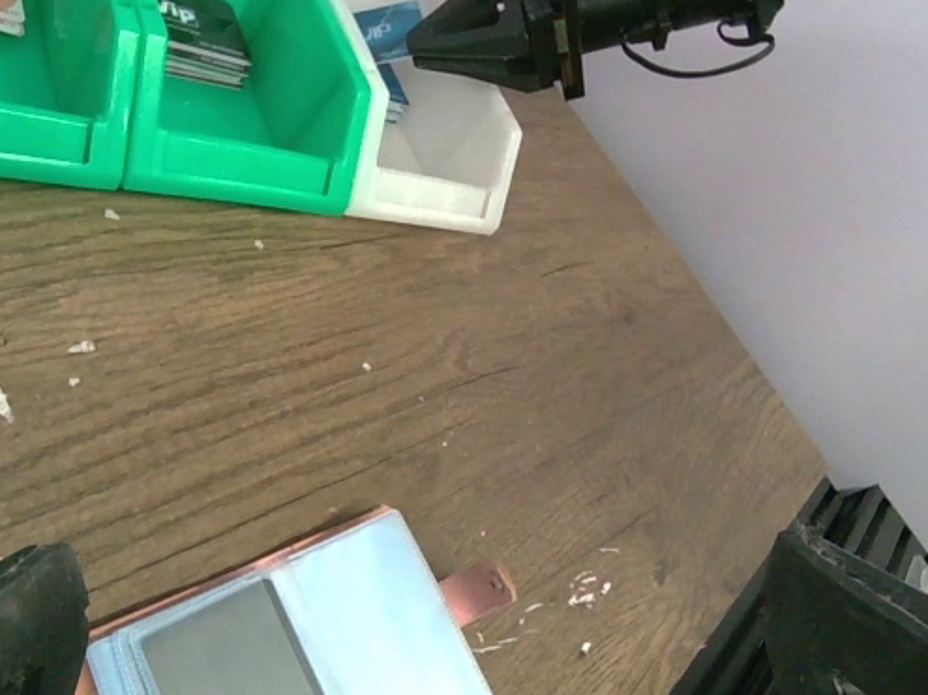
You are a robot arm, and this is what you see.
Question: The blue credit card at pixel (x=385, y=25): still ahead of the fingertips after they advance 30 cm in the direction they face? (yes/no)
Answer: Yes

Question: How do I reposition the tool tip sideways and up or down so it's aimed at the blue credit card at pixel (x=385, y=25)?
Answer: 2.3 cm to the left and 4.4 cm up

Question: Is the adjoining white bin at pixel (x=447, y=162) sitting left or right of the fingertips?
Answer: Right

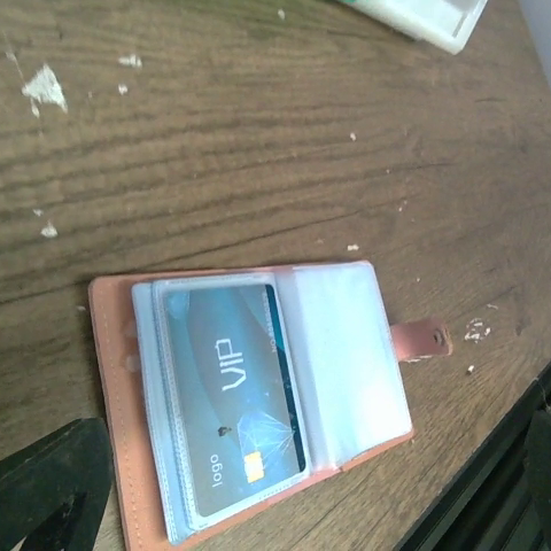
Question: The blue VIP card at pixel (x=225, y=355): still ahead of the fingertips after they advance 4 cm in the direction they face? (yes/no)
Answer: Yes

Question: Is the blue VIP card sitting left or right of the fingertips?
Answer: Left

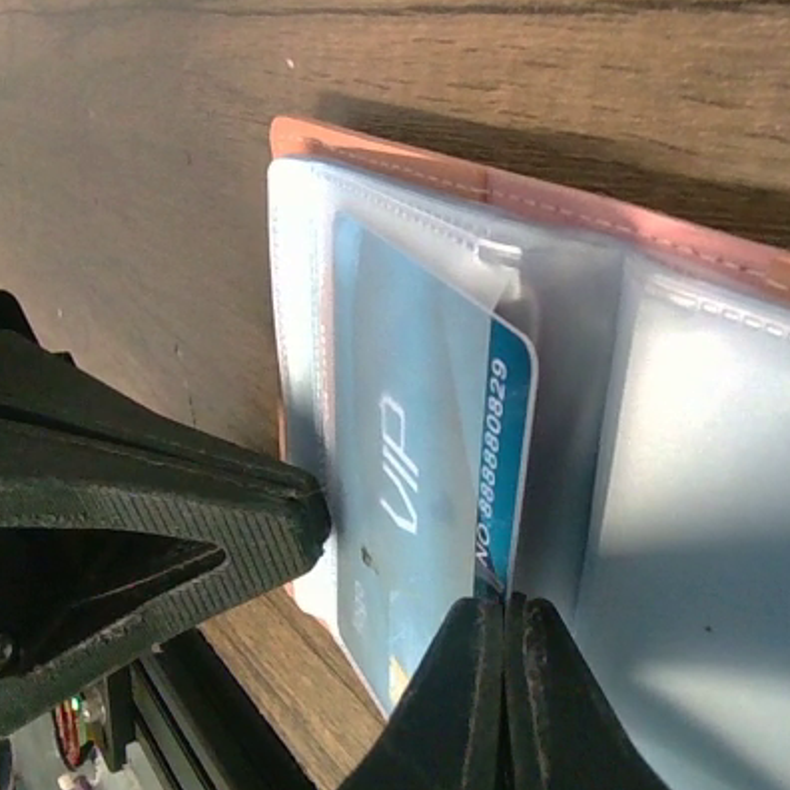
Question: The light-blue credit card: still ahead of the fingertips after they advance 3 cm in the direction they face? (yes/no)
Answer: No

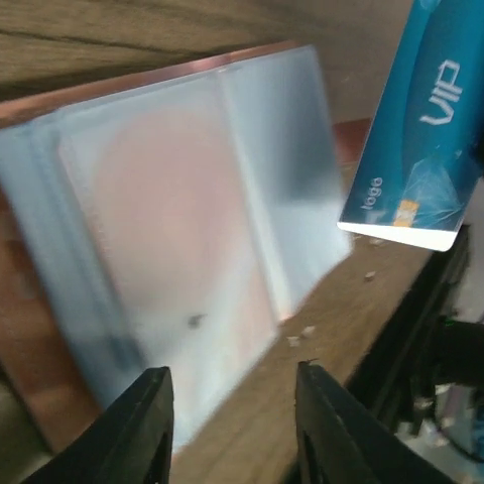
Question: The blue VIP card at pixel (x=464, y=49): still ahead of the fingertips after they advance 6 cm in the direction they face? (yes/no)
Answer: Yes

